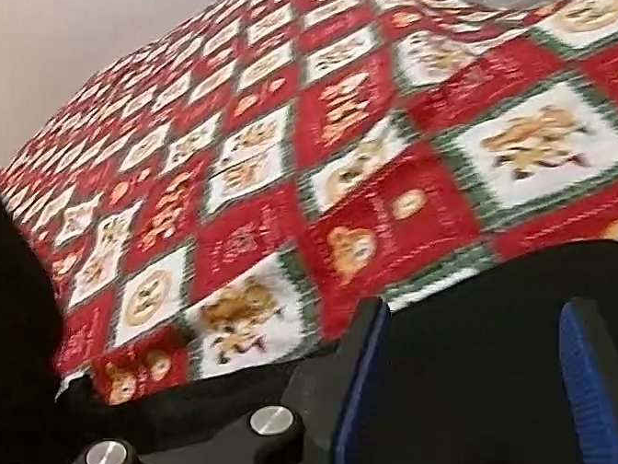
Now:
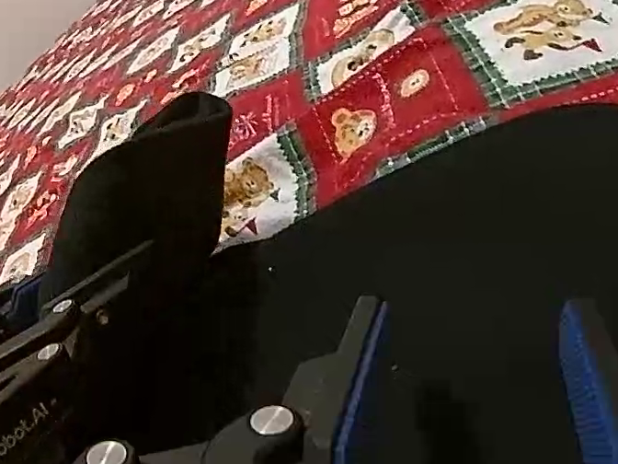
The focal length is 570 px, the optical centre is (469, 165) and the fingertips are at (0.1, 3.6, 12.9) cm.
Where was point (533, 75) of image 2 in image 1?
[524, 196]
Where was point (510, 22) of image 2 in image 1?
[499, 138]
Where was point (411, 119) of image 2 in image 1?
[409, 243]
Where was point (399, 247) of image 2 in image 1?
[407, 382]
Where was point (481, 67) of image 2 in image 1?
[473, 188]
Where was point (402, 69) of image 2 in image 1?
[396, 187]
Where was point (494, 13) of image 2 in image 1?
[482, 127]
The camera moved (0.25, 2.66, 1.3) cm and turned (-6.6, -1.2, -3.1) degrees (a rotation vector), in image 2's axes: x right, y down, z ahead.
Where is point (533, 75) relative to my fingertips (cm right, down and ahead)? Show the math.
Match in image 1: (524, 196)
Lens distortion: small
Corrected for the turn = (524, 196) rotated by (6.6, 1.2, 3.1) degrees = (536, 134)
Shift in y = 134 - 75 = 59 px
Pixels from centre = 134 - 165 = -31 px
Depth = (focal length × move down - pixels from centre × move ahead) / shift = (570 × 2.66 - (-31) × 1.3) / 59 = (1516.2 - (-40.3)) / 59 = 1556.5 / 59 = 26.4 cm
Right of the camera = (x - centre x) × depth / focal length = (533 - 469) × 26.4 / 570 = 3.0 cm
Down from the camera = (y - centre y) × depth / focal length = (75 - 165) × 26.4 / 570 = -4.2 cm
Offset = (right, down, depth) - fingertips = (3.0, -4.2, 26.4) - (0.1, 3.6, 12.9) = (2.9, -7.8, 13.5) cm
Between the fingers? no
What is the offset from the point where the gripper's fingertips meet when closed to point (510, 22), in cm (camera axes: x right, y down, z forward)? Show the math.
Match in image 1: (499, 138)
Lens distortion: small
Corrected for the turn = (499, 138) rotated by (6.6, 1.2, 3.1) degrees = (515, 74)
Shift in y = 74 - 22 = 52 px
Pixels from centre = 74 - 165 = -91 px
Depth = (focal length × move down - pixels from centre × move ahead) / shift = (570 × 2.66 - (-91) × 1.3) / 52 = (1516.2 - (-118.3)) / 52 = 1634.5 / 52 = 31.4 cm
Right of the camera ≈ 2.3 cm
Down from the camera ≈ -8.1 cm
Offset = (right, down, depth) - fingertips = (2.3, -8.1, 31.4) - (0.1, 3.6, 12.9) = (2.2, -11.7, 18.5) cm
Between the fingers? no
